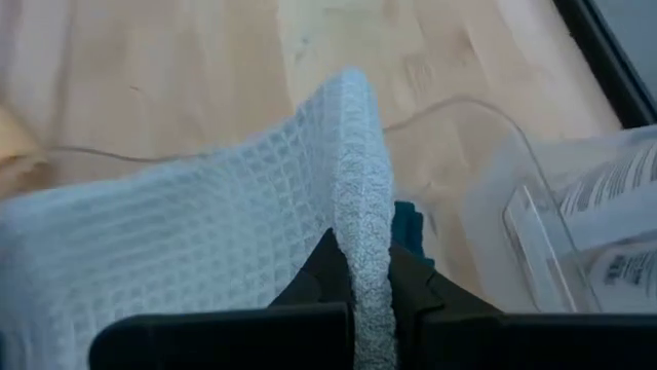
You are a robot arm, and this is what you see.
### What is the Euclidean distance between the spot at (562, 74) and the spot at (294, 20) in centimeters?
27 cm

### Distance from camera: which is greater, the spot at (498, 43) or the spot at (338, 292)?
the spot at (498, 43)

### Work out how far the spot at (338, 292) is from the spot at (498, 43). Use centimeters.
36 cm

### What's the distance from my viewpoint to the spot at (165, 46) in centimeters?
31 cm

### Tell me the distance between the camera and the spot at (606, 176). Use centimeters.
20 cm

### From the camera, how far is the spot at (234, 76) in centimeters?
30 cm

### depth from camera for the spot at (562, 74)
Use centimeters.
32 cm

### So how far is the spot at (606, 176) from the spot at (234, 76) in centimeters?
29 cm

